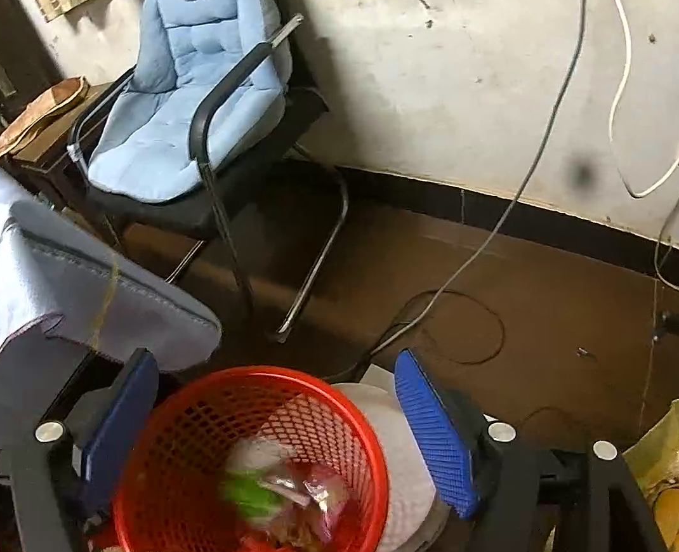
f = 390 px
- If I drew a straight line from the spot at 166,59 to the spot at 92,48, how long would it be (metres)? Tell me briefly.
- I'd say 0.692 m.
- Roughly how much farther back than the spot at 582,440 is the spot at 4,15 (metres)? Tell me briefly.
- Close to 0.279 m.
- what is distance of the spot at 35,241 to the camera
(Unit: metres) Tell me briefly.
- The depth is 0.175 m.
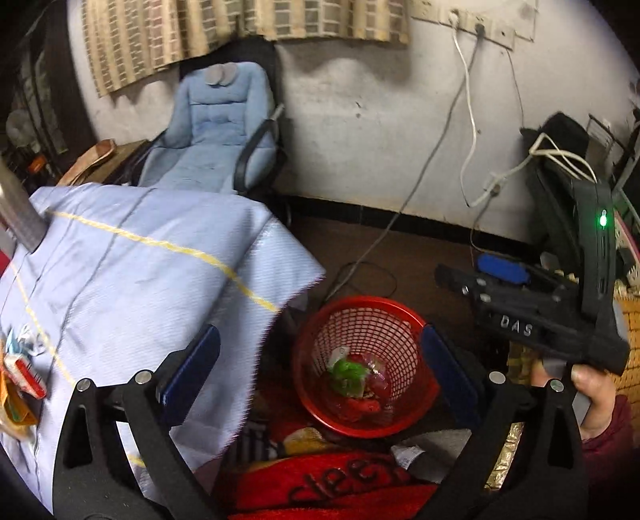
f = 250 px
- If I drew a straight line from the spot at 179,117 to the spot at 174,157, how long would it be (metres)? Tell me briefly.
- I'd say 0.170 m.
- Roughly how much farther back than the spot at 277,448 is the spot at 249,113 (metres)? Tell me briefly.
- Close to 0.430 m.
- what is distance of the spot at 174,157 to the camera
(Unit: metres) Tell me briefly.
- The depth is 0.824 m.
